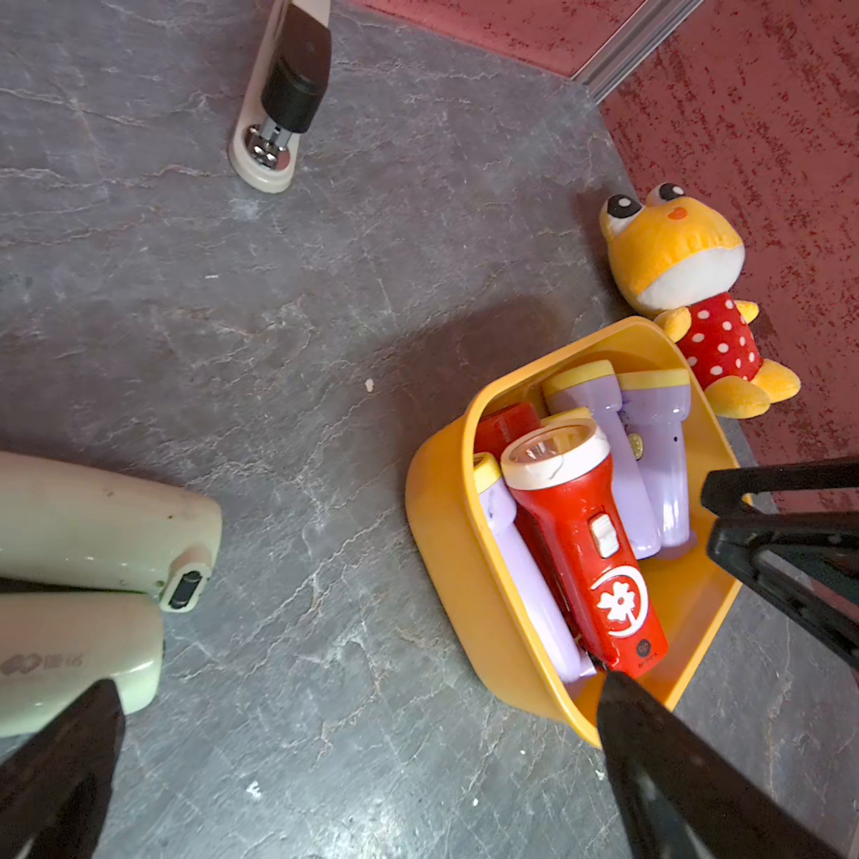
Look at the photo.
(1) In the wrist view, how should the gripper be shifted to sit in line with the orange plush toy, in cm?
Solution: 25.7 cm to the right, 3.5 cm up
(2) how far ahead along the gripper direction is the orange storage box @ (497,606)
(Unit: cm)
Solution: 8.8 cm
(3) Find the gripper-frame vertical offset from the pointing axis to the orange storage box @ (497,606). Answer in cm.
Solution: 6.9 cm down
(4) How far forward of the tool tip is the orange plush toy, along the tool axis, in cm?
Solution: 35.4 cm
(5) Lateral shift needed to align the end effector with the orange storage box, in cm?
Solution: 5.8 cm to the right
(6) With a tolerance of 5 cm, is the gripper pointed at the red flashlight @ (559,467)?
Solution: nope
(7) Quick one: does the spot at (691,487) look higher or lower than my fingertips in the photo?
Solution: higher
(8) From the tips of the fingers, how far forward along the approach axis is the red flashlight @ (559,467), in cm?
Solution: 11.6 cm
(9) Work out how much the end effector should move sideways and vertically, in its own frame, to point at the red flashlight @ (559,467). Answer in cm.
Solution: 8.6 cm to the right, 2.1 cm down
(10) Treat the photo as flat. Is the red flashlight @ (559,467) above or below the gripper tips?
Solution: above
